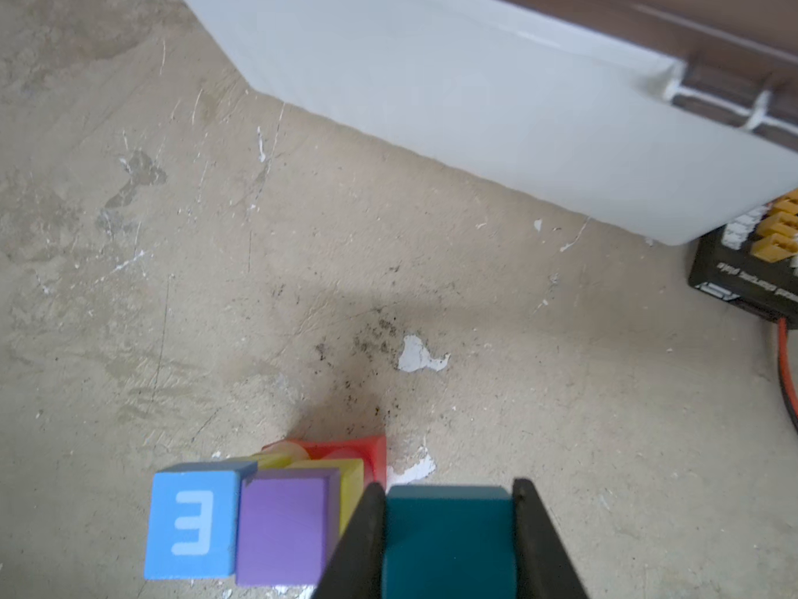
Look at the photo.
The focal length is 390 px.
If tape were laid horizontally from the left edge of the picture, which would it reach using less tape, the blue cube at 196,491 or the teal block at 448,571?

the blue cube

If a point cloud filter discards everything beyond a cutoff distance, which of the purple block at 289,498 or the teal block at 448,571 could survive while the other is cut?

the teal block

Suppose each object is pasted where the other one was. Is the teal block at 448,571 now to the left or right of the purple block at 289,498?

left

